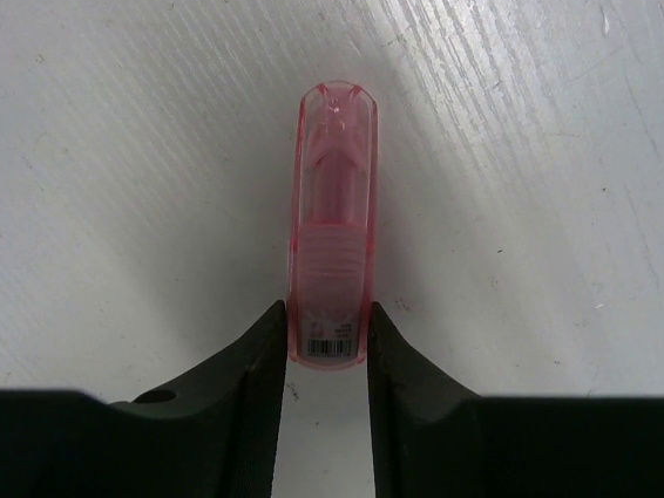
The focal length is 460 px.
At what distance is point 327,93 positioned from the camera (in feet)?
0.406

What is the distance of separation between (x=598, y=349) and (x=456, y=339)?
48mm

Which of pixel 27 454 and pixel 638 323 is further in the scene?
pixel 638 323

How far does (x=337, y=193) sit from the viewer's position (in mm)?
127

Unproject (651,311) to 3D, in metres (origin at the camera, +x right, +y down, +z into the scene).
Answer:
(0.103, 0.020, 0.142)

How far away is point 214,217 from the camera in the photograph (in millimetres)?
141

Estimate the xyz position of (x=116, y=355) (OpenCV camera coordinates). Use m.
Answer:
(-0.076, 0.038, 0.162)

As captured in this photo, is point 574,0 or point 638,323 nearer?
point 574,0

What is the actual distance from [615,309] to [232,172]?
12.7 cm

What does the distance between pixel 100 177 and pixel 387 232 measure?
0.087 meters

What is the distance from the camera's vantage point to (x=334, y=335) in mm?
138

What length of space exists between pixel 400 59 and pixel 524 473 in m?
0.113

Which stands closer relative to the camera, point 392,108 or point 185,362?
point 392,108

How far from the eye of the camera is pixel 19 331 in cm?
16.1

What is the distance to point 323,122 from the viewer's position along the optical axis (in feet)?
0.408

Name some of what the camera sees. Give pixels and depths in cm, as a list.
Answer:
- pink marker [333, 197]: 12.7 cm
- worktop [559, 149]: 12.6 cm

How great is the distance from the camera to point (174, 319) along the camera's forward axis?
15.5 centimetres

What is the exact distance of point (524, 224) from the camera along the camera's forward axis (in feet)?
0.442
